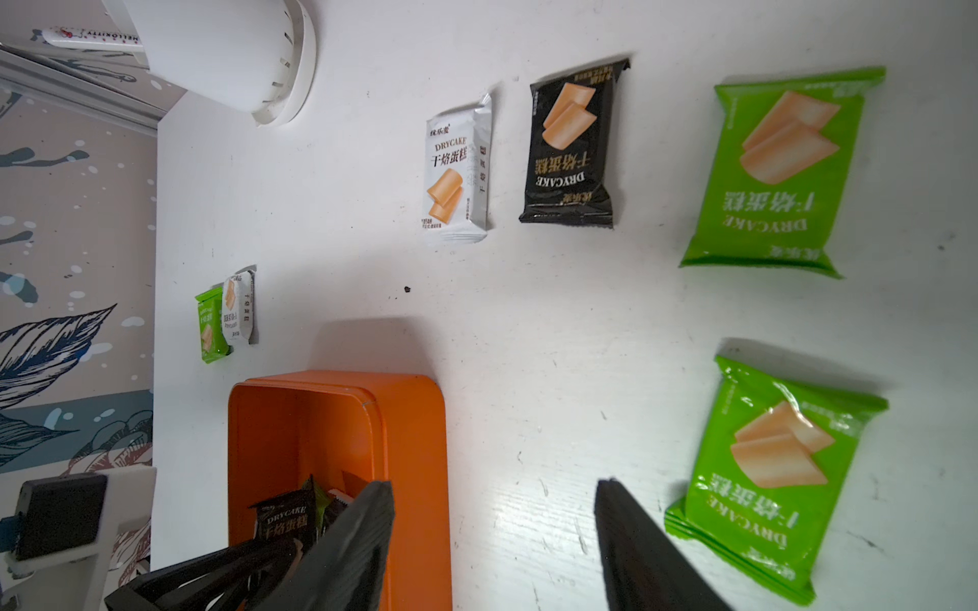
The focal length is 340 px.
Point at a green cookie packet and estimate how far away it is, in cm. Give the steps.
Position in the image: (215, 349)
Edge pixels: (208, 290), (216, 359)
Apparent span = √((216 − 208)² + (359 − 290)²) = 69 px
Actual span ≈ 8.2 cm
Depth = focal length × actual span ÷ apparent span = 340 × 8.2 ÷ 69 = 40.4 cm
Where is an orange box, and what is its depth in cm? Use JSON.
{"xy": [348, 427], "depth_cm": 29.0}
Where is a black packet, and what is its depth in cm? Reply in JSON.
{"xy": [568, 198], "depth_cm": 17.9}
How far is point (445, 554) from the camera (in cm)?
22.5
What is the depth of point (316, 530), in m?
0.269
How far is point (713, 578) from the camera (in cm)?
15.4
